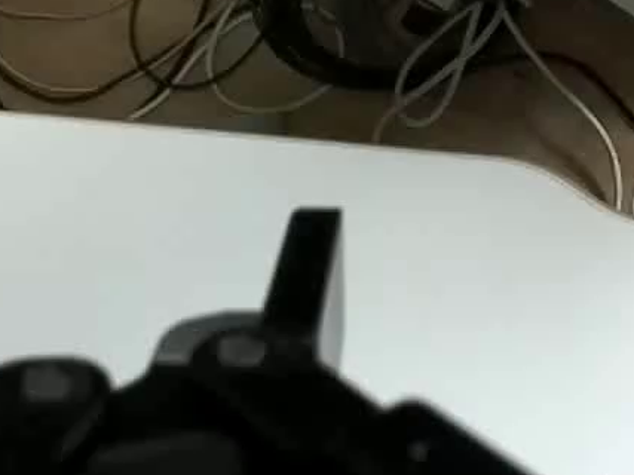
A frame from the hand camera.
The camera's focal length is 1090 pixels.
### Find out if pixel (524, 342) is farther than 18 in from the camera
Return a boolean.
True

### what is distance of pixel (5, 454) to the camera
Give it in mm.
Somewhere near 103 mm.

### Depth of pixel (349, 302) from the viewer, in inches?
Roughly 25 in from the viewpoint.

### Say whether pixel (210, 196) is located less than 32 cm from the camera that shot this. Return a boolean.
False

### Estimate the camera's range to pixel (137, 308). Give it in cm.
Around 68 cm.

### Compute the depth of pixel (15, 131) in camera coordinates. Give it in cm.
I'd say 70 cm.

